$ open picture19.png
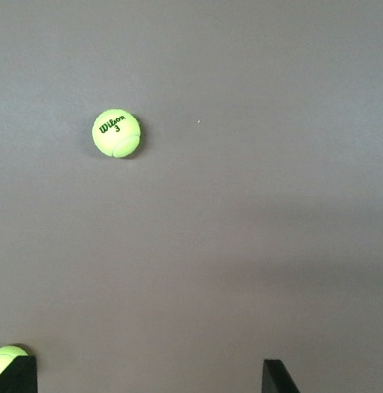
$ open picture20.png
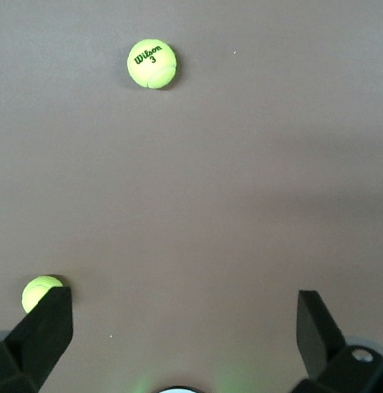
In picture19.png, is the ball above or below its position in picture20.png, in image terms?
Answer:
below
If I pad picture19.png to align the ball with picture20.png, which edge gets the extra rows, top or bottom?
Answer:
bottom
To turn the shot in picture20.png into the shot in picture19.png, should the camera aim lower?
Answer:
no
